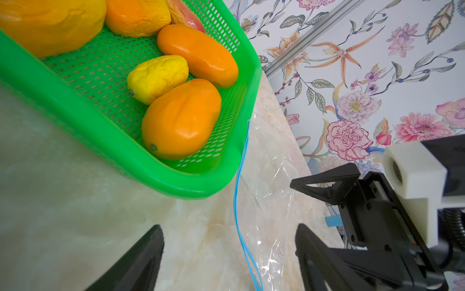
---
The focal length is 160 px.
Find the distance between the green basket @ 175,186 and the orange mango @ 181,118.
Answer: 77 mm.
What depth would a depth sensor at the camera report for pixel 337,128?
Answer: 650 mm.
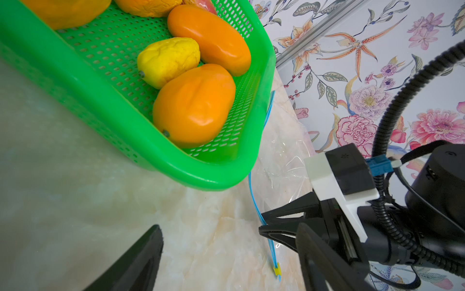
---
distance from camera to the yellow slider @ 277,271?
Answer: 244 mm.
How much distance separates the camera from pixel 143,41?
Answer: 214 mm.
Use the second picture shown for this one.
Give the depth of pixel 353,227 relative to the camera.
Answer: 152 mm.
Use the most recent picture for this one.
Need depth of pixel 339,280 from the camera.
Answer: 61 mm.
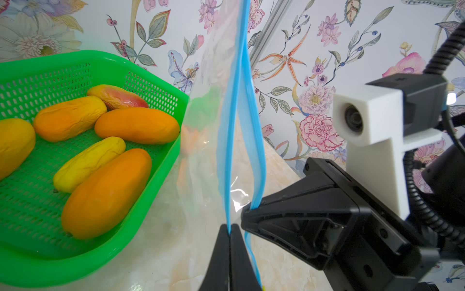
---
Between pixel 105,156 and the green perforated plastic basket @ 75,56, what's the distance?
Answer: 205 mm.
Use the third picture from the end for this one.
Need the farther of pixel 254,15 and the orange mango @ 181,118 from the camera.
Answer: Pixel 254,15.
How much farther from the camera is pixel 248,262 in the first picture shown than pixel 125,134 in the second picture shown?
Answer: 159 mm.
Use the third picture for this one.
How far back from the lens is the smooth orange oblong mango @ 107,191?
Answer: 207 mm.
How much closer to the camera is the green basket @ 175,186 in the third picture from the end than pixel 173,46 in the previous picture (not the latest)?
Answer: 79 mm.
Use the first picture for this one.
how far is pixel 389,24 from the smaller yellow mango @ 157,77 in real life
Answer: 785 mm.
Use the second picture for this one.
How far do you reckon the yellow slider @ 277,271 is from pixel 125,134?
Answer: 277 mm.
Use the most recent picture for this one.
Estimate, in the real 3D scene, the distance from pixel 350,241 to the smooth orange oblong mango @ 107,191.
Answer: 260 mm.
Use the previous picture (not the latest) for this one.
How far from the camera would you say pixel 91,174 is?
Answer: 133 mm.
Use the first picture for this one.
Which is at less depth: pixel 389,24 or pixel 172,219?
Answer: Pixel 172,219.
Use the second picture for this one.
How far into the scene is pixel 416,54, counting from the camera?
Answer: 510 mm.
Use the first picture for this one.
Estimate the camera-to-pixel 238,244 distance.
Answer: 241 mm.
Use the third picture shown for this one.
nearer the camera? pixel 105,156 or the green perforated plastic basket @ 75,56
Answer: Pixel 105,156.
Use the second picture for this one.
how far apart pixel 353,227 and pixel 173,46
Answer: 252 mm.
